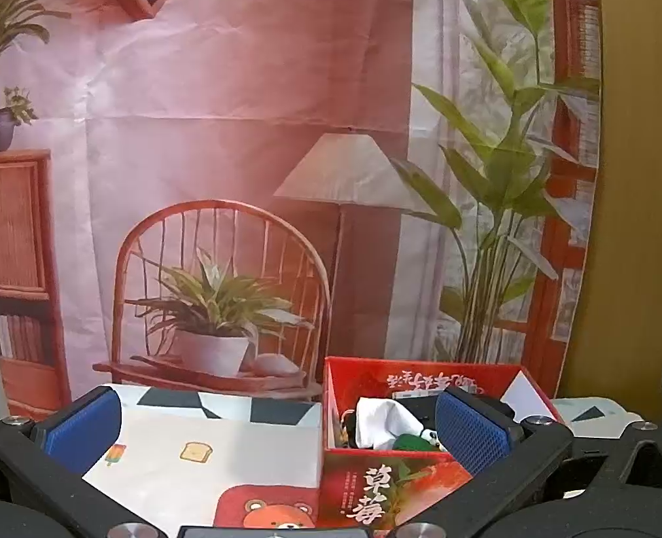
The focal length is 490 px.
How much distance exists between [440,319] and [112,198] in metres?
0.650

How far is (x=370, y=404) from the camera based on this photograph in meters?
0.574

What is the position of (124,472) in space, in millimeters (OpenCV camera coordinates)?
(-270, 273, 569)

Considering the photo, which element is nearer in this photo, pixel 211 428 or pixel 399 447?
pixel 399 447

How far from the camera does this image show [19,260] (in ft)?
2.797

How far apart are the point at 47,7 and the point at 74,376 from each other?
0.766 metres

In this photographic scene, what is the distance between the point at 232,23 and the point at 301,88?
0.169m

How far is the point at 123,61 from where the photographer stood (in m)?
0.764

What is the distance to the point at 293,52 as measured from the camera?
0.768 meters

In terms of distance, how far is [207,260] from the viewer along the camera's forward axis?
33.81 inches

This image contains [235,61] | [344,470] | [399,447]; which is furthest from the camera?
[235,61]

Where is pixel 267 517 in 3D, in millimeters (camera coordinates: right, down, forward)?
(-71, 297, 528)

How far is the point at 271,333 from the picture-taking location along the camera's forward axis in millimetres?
896

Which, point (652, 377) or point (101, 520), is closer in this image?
point (101, 520)

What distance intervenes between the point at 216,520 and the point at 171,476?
4.06 inches

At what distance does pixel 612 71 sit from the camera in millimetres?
777

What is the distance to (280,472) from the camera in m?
0.619
